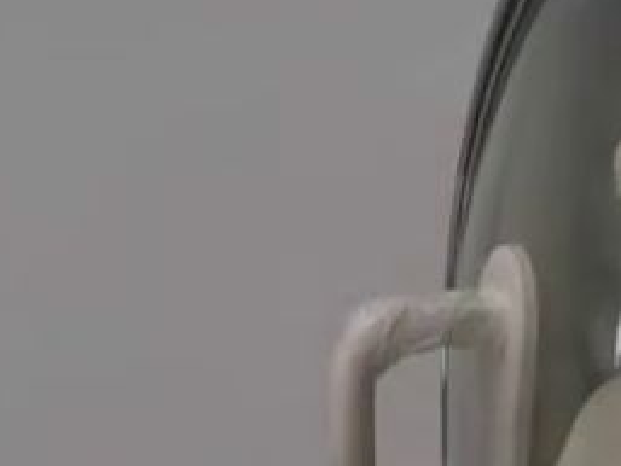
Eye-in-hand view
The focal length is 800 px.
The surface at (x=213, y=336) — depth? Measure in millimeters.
I'd say 515 mm.
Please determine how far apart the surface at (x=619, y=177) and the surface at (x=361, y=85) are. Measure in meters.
approx 0.323 m
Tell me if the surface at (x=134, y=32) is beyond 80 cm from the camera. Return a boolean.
false
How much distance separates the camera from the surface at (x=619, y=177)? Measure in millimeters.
Around 218 mm.
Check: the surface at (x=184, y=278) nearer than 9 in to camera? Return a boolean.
false
